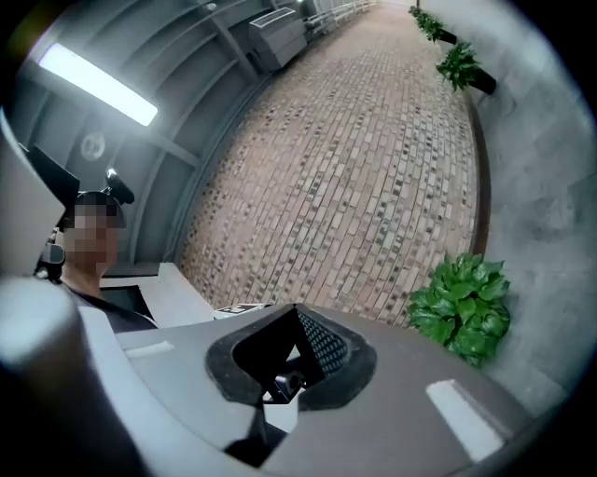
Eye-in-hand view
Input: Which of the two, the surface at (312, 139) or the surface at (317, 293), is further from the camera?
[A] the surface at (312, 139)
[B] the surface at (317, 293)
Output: A
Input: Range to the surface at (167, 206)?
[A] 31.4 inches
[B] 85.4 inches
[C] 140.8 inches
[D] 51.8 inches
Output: D
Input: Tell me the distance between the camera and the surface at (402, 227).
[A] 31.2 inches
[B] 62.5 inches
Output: A
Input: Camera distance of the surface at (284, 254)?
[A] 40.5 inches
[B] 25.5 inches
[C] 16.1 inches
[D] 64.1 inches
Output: A
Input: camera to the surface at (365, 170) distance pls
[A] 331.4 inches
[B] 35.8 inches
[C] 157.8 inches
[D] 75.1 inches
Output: B
